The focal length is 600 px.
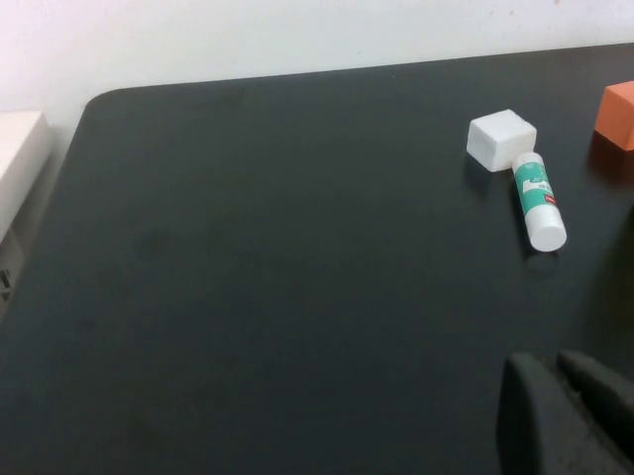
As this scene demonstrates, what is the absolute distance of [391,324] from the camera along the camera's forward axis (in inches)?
12.55

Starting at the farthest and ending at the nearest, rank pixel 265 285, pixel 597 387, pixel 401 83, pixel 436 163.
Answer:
pixel 401 83, pixel 436 163, pixel 265 285, pixel 597 387

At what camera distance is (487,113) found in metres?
0.505

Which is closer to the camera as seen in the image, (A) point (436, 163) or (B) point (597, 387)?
(B) point (597, 387)

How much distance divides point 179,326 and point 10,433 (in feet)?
0.301

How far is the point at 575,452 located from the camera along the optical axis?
81 mm

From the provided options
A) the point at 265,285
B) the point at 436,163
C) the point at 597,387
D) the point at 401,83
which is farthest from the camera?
the point at 401,83

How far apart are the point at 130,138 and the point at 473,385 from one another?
1.141 feet

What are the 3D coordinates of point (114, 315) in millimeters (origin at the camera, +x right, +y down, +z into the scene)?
(-113, 40, 333)

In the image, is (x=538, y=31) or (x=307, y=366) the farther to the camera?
(x=538, y=31)

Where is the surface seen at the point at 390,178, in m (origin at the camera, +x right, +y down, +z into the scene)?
(0.051, -0.047, 0.432)

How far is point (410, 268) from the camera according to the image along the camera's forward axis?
0.353 metres

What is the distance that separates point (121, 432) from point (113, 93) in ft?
1.275

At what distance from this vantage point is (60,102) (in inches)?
22.80

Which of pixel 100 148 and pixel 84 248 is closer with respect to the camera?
pixel 84 248

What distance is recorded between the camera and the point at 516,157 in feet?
1.404

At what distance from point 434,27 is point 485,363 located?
0.397 m

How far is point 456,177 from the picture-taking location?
429 mm

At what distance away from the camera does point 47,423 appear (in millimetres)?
279

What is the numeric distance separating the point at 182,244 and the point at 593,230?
25.6cm

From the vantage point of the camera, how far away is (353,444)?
26.3cm

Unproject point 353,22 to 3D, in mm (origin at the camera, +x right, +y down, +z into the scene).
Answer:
(32, -209, 572)

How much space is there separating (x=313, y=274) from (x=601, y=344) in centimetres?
15.6
